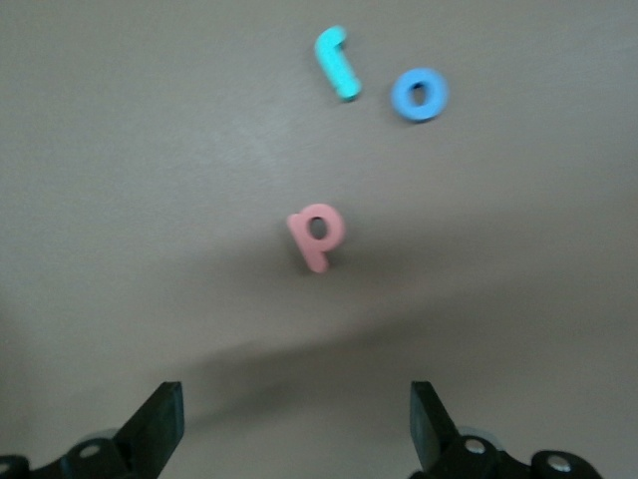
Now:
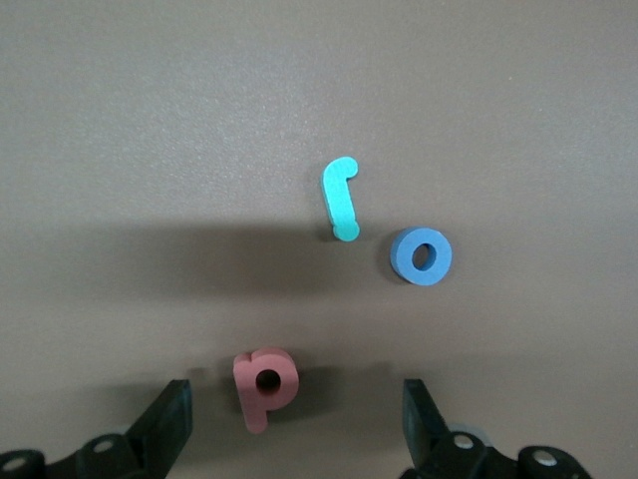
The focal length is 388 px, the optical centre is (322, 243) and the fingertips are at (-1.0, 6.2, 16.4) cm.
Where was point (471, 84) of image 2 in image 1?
out of view
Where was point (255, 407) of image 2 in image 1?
[313, 250]
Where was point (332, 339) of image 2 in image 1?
[362, 187]
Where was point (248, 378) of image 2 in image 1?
[301, 226]
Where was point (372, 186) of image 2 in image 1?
[361, 44]
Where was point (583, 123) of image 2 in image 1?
out of view
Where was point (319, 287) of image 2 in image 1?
[338, 144]
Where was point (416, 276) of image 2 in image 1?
[418, 113]
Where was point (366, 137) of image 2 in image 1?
[343, 3]
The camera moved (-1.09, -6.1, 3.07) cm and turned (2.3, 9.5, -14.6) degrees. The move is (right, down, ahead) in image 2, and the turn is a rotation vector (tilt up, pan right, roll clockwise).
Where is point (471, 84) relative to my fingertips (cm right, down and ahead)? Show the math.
Match in image 1: out of view, so can't triangulate
Depth by eye ≈ 16.5 cm
Right of the camera ≈ 6.4 cm
Down from the camera ≈ -6.9 cm
From the fingertips = (right, down, depth) − fingertips = (6.4, -6.9, 16.5) − (-1.0, 6.2, 16.4) = (7.4, -13.1, 0.1) cm
Would closing now pinch that exact spot? no
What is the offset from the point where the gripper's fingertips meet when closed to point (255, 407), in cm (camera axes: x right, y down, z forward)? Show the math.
Match in image 1: (313, 250)
Lens distortion: small
Without the rotation = (313, 250) rotated by (-2.3, -9.5, 14.6) degrees = (245, 255)
Disparity in y = 255 − 407 = -152 px
Pixels from centre = 255 − 243 = 12 px
Depth = (focal length × move down − pixels from centre × move ahead) ÷ disparity = (388 × (-6.1) − 12 × 3.07) ÷ (-152) = (-2366.8 − 36.84) ÷ (-152) = -2403.64 ÷ (-152) = 15.8 cm
Right of the camera = (x − centre x) × depth ÷ focal length = (255 − 322) × 15.8 ÷ 388 = -2.7 cm
Down from the camera = (y − centre y) × depth ÷ focal length = (407 − 243) × 15.8 ÷ 388 = 6.7 cm
From the fingertips = (right, down, depth) − fingertips = (-2.7, 6.7, 15.8) − (-1.0, 6.2, 16.4) = (-1.7, 0.5, -0.6) cm
Would closing now pinch that exact spot? yes
